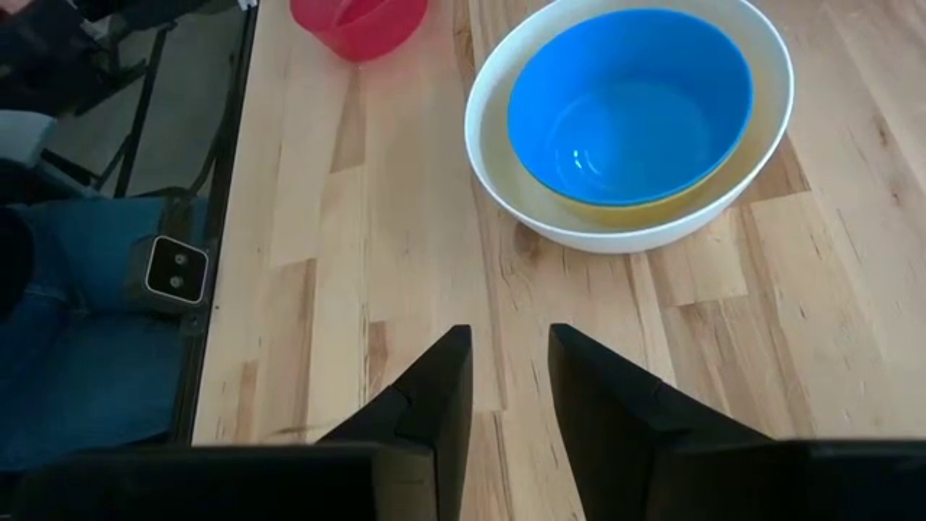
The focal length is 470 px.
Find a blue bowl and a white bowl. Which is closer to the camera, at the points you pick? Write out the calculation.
Blue bowl: at (631, 103), depth ≈ 27.8 cm
White bowl: at (523, 196), depth ≈ 24.5 cm
Depths: 24.5 < 27.8
Closer: white bowl
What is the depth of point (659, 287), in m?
0.26
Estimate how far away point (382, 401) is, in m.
0.07
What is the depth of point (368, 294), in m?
0.32
